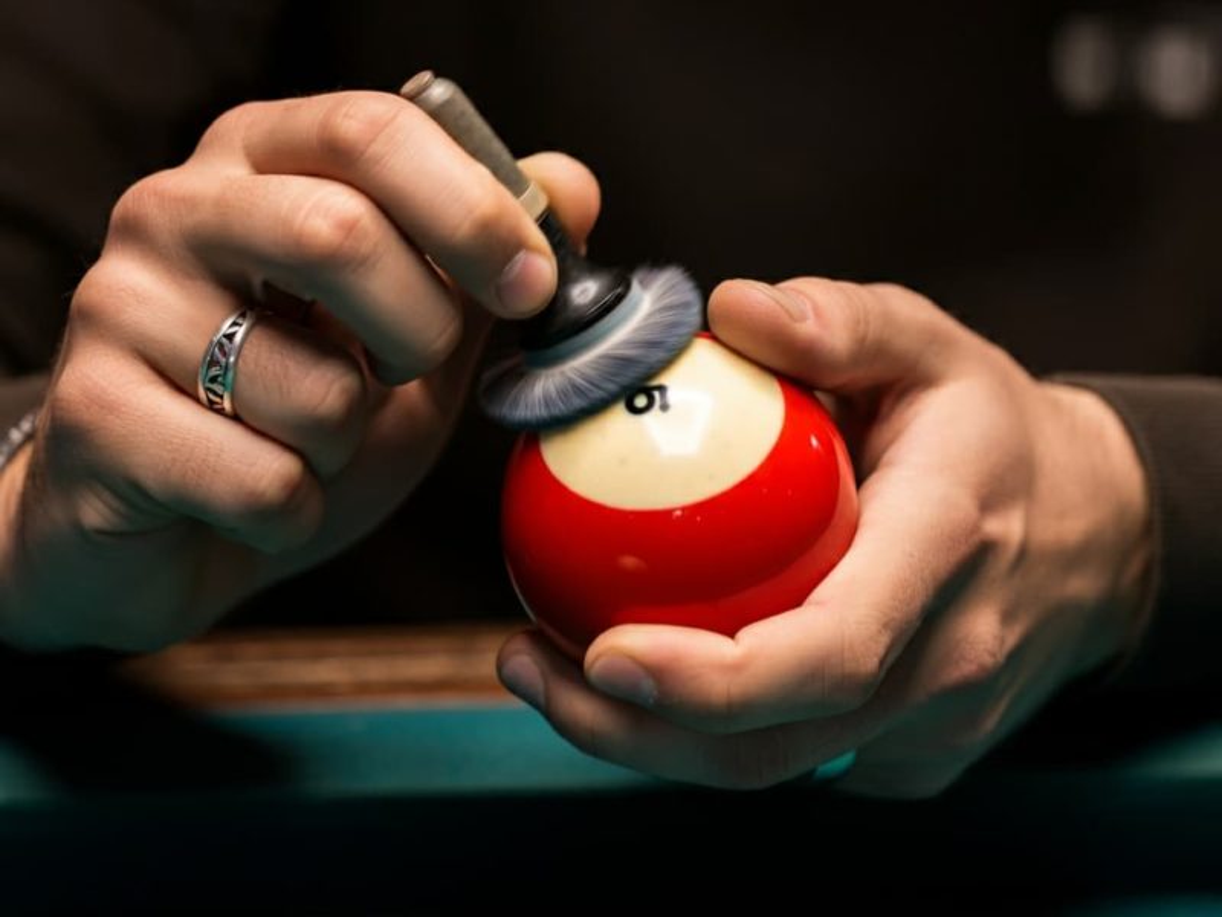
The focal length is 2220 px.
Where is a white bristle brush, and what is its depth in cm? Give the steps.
Pixel: (581, 309)
Edge pixels: (428, 71), (623, 395)
Span in the image = sqrt((623 - 428)**2 + (395 - 71)**2) = 378 px
Actual span ~ 6.2 cm
Depth = focal length * actual span / span in the image = 2220 * 6.2 / 378 = 36.4 cm
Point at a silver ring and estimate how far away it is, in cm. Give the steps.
Pixel: (223, 362)
Edge pixels: (210, 410), (240, 309)
Span in the image = sqrt((240 - 210)**2 + (410 - 309)**2) = 105 px
Actual span ~ 1.7 cm
Depth = focal length * actual span / span in the image = 2220 * 1.7 / 105 = 35.9 cm
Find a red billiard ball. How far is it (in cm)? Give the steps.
Pixel: (678, 503)
Edge pixels: (507, 561), (846, 451)
Span in the image = sqrt((846 - 507)**2 + (561 - 451)**2) = 356 px
Actual span ~ 5.7 cm
Depth = focal length * actual span / span in the image = 2220 * 5.7 / 356 = 35.5 cm
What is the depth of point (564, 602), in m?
0.361
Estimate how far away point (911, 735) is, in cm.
39.3
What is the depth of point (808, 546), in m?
0.357
